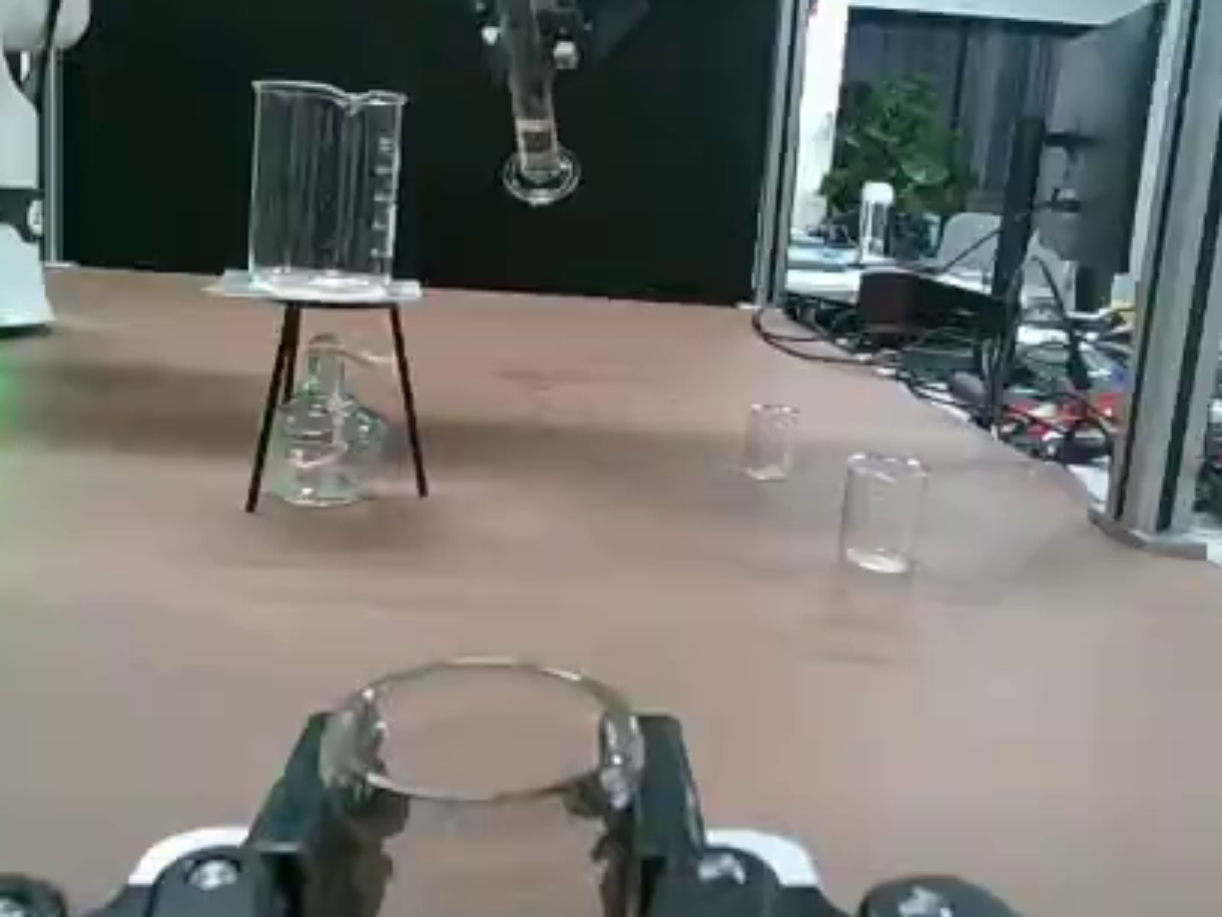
* **object width the cylinder located at column 324, row 208:** 8.5 centimetres
* **the cylinder located at column 324, row 208 span:** 12.4 centimetres
* **the cylinder located at column 324, row 208 camera distance:** 69.5 centimetres
